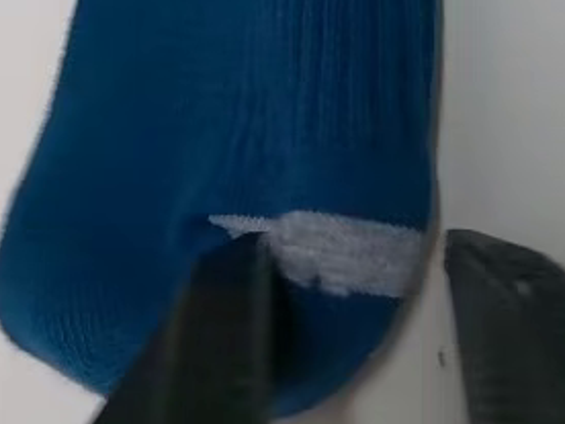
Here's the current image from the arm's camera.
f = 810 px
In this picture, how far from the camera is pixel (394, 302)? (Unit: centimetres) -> Seen from the camera, pixel (394, 302) lies at a depth of 9.7 centimetres.
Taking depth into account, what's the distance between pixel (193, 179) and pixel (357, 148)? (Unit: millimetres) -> The Euclidean distance from pixel (193, 179) to pixel (357, 148) measures 25 millimetres.
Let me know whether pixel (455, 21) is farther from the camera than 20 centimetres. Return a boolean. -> False
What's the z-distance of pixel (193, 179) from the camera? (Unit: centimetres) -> In this image, the depth of pixel (193, 179) is roughly 11.2 centimetres.
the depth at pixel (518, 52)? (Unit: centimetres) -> The z-distance from the camera to pixel (518, 52) is 10.6 centimetres.
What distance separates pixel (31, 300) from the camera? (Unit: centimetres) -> From where the picture was taken, pixel (31, 300) is about 11.5 centimetres away.
